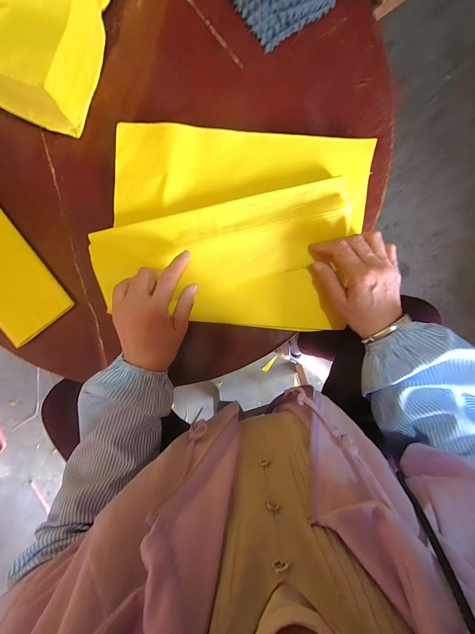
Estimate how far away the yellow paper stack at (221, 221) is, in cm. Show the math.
Edge pixels: (88, 235), (360, 233)
Real size ≈ 37.8 cm
Size in pixels = √((360 - 88)² + (235 - 233)²) = 272 px
Focal length ≈ 260 px
Depth = focal length · real size / size in pixels = 260 · 37.8 / 272 = 36.1 cm
